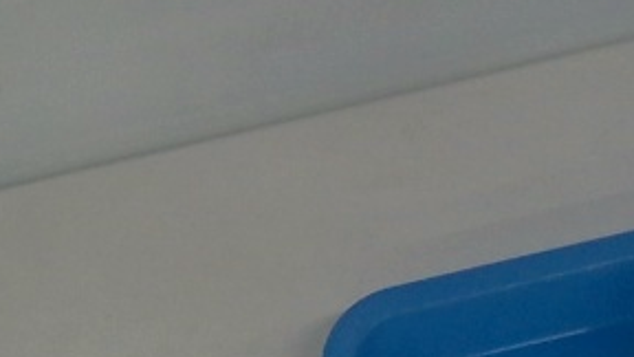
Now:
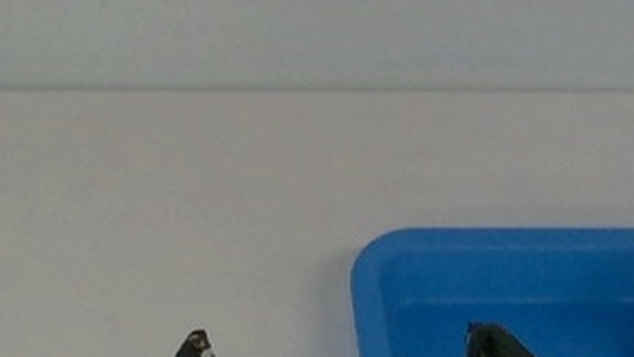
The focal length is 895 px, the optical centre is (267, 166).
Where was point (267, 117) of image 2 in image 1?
[212, 173]
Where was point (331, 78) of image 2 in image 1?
[277, 108]
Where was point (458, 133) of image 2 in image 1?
[431, 142]
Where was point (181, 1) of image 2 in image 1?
[86, 64]
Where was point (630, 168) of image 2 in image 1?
out of view
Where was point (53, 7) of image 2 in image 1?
out of view
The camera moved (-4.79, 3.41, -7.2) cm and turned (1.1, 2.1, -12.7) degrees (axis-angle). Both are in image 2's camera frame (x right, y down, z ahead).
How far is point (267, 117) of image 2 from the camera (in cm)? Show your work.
Same point in image 1: (212, 173)
Lens distortion: small
With the camera's turn undone = (212, 173) rotated by (-1.1, -2.1, 12.7) degrees = (177, 174)
Shift in x = 177 - 267 = -90 px
Pixels from centre = 177 - 267 = -90 px
Depth = (focal length · move right - pixels from centre · move ahead) / shift = (895 · (-4.79) - (-90) · (-7.2)) / (-90) = (-4287.05 - 648) / (-90) = -4935.05 / (-90) = 54.8 cm
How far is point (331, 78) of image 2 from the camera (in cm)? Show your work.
Same point in image 1: (277, 108)
Lens distortion: small
With the camera's turn undone = (277, 108) rotated by (-1.1, -2.1, 12.7) degrees = (255, 125)
Shift in x = 255 - 331 = -76 px
Pixels from centre = 255 - 267 = -12 px
Depth = (focal length · move right - pixels from centre · move ahead) / shift = (895 · (-4.79) - (-12) · (-7.2)) / (-76) = (-4287.05 - 86.4) / (-76) = -4373.45 / (-76) = 57.5 cm
